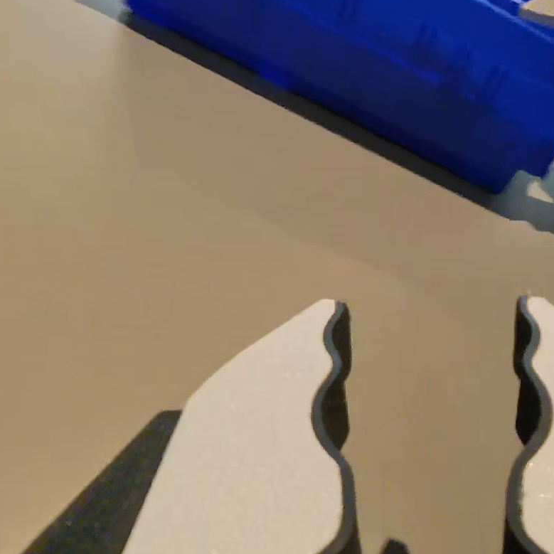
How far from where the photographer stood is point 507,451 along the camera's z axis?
0.212 metres

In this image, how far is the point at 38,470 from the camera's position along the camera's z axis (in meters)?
0.176

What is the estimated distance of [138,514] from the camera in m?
0.079

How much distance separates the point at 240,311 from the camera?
241mm

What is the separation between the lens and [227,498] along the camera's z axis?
7.9 cm

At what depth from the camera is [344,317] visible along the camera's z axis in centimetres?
12.1

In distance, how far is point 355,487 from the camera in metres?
0.188

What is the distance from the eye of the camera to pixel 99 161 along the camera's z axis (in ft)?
0.962

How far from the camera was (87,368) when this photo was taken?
8.11 inches
